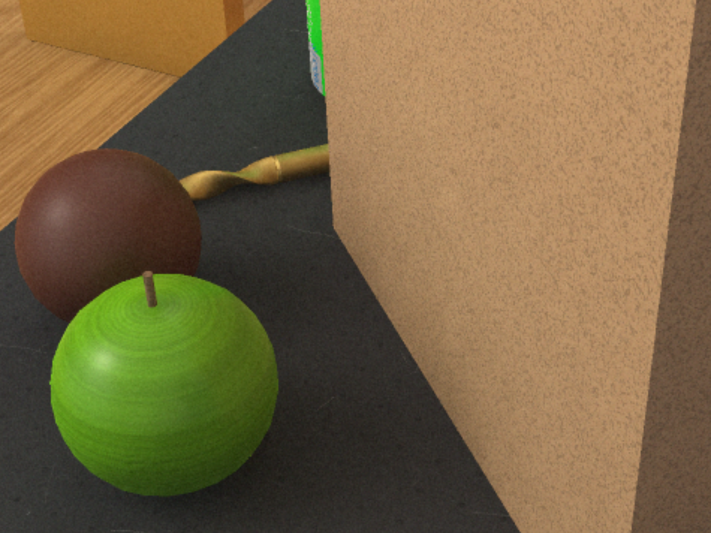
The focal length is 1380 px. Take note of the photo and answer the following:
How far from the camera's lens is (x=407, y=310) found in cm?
42.0

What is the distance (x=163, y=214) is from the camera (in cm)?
41.4

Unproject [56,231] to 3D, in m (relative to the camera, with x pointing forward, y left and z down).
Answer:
(0.407, 0.087, -0.010)

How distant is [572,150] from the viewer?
0.279 meters

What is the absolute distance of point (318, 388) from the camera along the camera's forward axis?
41.8 cm

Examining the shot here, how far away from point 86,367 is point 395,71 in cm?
11.3

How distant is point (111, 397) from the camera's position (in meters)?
0.352

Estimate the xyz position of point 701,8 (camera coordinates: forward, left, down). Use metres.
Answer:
(0.221, -0.056, -0.042)

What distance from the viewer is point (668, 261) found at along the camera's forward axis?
25.3cm

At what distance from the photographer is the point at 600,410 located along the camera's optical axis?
0.298 metres

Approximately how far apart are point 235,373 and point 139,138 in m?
0.195

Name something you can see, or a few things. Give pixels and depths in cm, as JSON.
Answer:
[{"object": "ball", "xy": [104, 228], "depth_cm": 40.5}]

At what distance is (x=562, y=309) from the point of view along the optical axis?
305 mm
